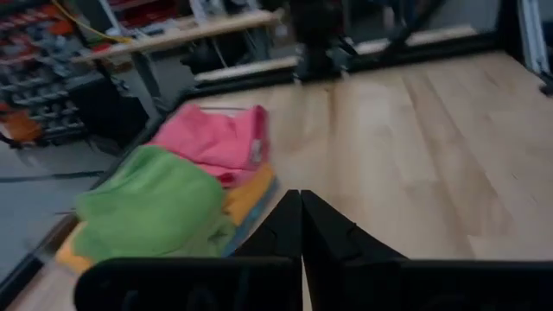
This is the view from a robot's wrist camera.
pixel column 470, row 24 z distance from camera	0.617 m.
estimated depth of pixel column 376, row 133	0.421 m.
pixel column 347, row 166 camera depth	0.383 m.
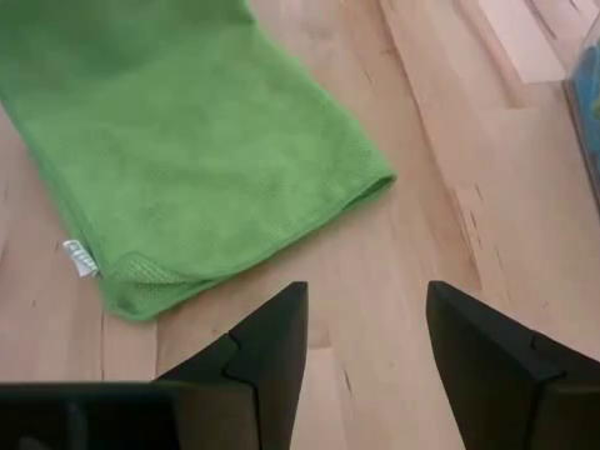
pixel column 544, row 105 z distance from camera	0.300 m.
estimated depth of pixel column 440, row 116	0.296 m.
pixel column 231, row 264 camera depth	0.243 m.
